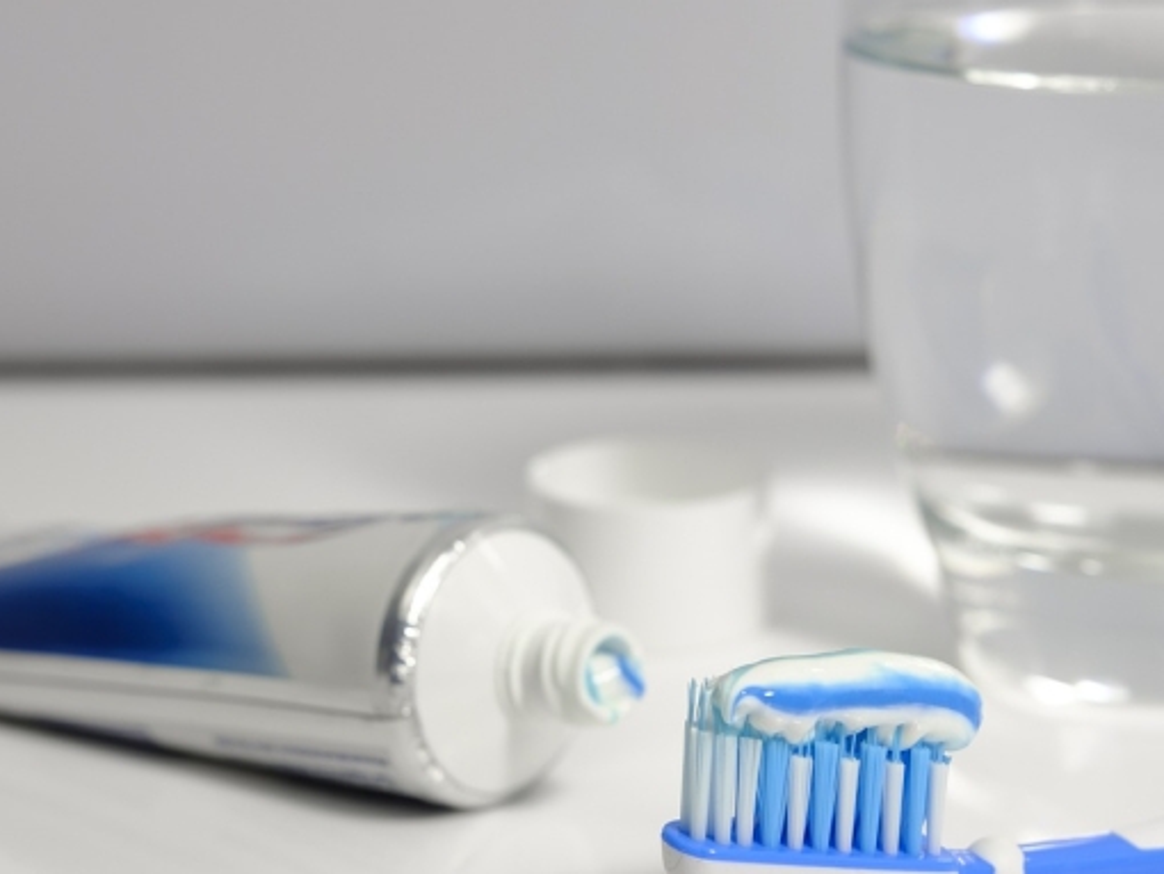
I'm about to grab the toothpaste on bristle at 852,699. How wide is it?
0.7 centimetres.
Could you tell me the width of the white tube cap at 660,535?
3.2 centimetres.
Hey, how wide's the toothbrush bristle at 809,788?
1.2 centimetres.
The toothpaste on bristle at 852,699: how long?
2.4 centimetres.
